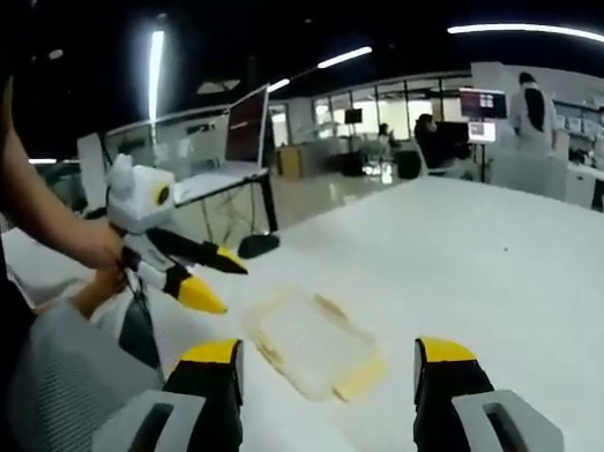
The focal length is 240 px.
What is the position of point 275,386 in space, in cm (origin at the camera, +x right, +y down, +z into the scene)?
(-3.4, 17.7, 22.7)

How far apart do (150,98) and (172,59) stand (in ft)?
4.380

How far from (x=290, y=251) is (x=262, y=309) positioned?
188 mm

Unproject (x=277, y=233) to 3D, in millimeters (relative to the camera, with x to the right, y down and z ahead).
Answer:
(-63, 20, 635)

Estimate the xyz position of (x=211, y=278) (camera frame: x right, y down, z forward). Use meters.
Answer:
(-0.183, 0.105, 0.463)

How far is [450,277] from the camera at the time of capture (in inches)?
13.78

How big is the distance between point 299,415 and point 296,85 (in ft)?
19.756

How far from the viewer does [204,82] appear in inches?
164.69

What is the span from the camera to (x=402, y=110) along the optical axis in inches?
181.43

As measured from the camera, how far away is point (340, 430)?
6.58 inches

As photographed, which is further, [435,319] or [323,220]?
[323,220]

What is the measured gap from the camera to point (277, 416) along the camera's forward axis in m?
0.190

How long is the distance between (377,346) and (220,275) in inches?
13.16

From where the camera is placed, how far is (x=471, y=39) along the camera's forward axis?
279.2 centimetres

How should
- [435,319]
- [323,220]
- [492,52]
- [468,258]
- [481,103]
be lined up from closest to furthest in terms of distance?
[435,319] < [468,258] < [323,220] < [481,103] < [492,52]

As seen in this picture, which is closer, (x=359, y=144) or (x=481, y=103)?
(x=481, y=103)

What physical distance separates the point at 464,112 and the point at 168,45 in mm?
4345

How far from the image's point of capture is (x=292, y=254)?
518 mm

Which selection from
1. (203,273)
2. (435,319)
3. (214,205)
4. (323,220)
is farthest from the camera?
(214,205)

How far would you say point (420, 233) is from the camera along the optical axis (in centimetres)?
52.0

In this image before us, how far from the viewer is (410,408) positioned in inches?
6.76

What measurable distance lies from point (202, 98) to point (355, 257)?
5.648 metres

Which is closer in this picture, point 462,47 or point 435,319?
point 435,319
